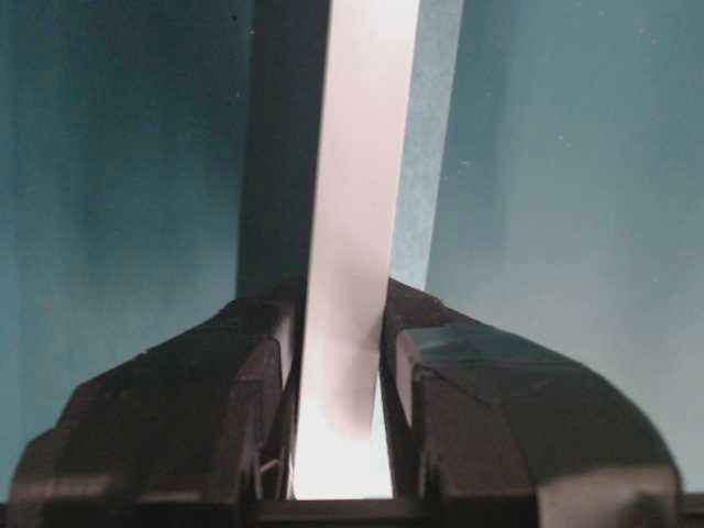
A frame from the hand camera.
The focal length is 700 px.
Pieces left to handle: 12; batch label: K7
1. Looking at this photo, is the spot at pixel (x=657, y=125) farther from the camera than the point seen at (x=363, y=165)?
Yes.
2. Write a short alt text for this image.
A long pale strip between dark gripper fingers against a teal background.
3. So how far away from us is the spot at pixel (x=95, y=305) in this picture? In cm, please.
About 17.8 centimeters.
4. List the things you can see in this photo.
Dark gripper fingers, pale strip, teal surface
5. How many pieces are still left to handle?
12 pieces
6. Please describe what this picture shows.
Two dark gripper fingers are on either side of a long, pale pinkish-white strip, with a teal surface behind it.
